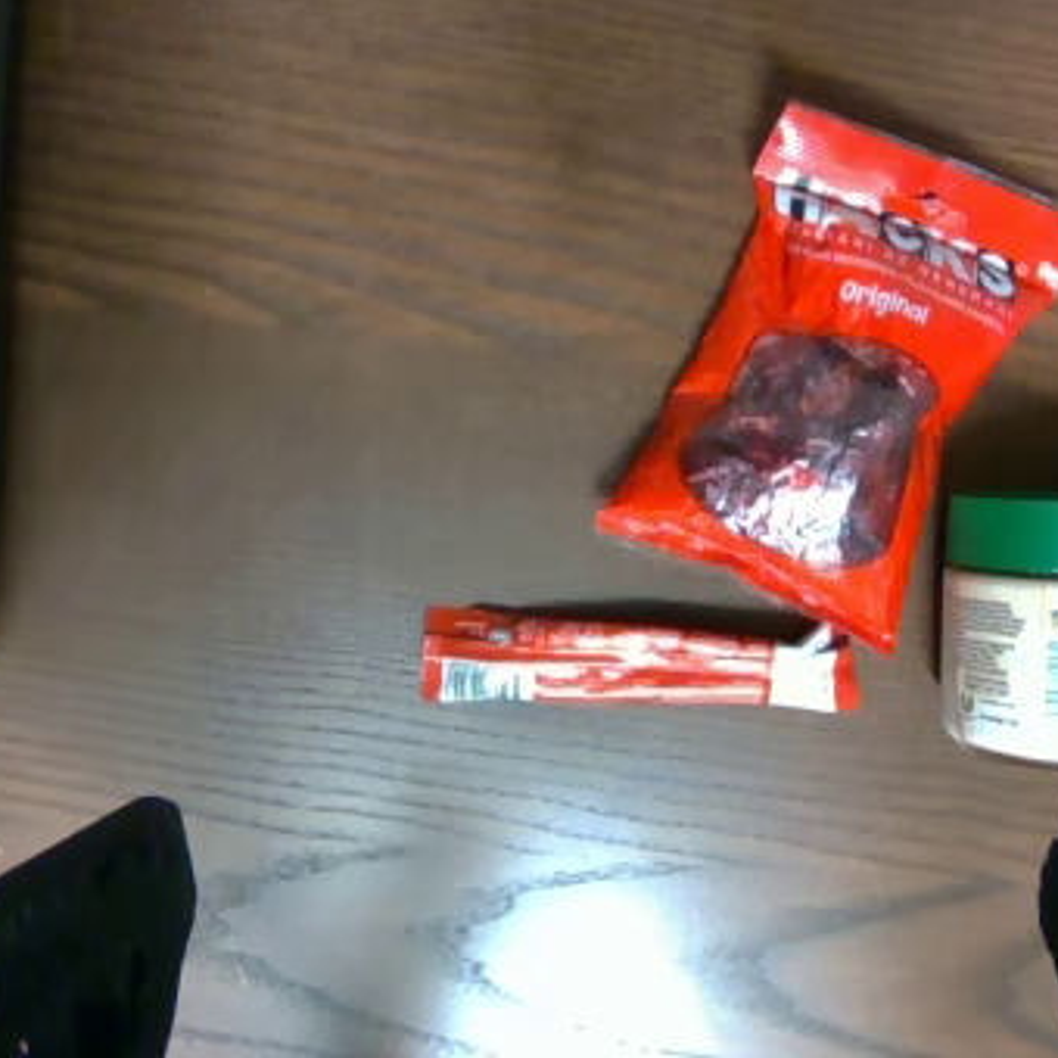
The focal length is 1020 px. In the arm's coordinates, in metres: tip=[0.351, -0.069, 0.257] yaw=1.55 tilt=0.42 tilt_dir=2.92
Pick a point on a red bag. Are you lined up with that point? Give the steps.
Red bag: at (903, 259)
Spot straight below the gripper: (540, 562)
Gap right in the image: about 0.117 m
Gap up in the image: about 0.102 m
Image right, in the arm's axes = (cos(yaw), sin(yaw)) = (cos(1.55), sin(1.55)) = (0.021, 1.000)
Image up, in the arm's axes = (-sin(yaw), cos(yaw)) = (-1.000, 0.021)
Move = gap right * image right + gap up * image up = 0.117 * (0.021, 1.000) + 0.102 * (-1.000, 0.021) = (-0.100, 0.119) m
Goal = tip + move = (0.351, -0.069) + (-0.100, 0.119) = (0.251, 0.050) m
Distance to move = sqrt((-0.100)^2 + 0.119^2) = 0.155 m
Lined up (within 0.02 m)? 0.155 >= 0.02, so no
